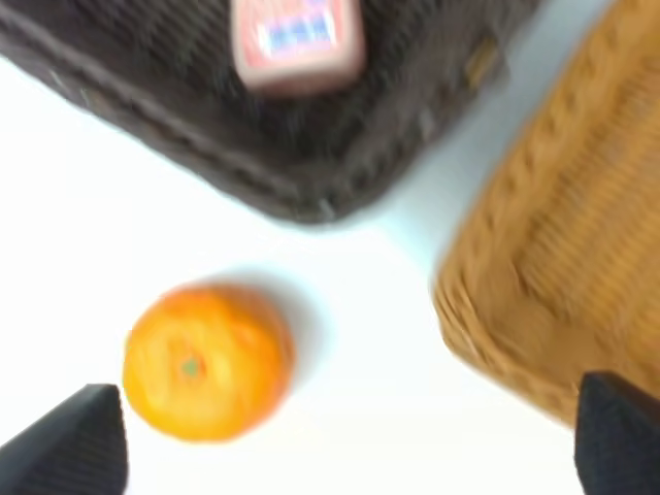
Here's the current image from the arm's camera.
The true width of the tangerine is 7.0 cm.
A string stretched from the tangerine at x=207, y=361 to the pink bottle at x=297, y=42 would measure 12.9 cm.
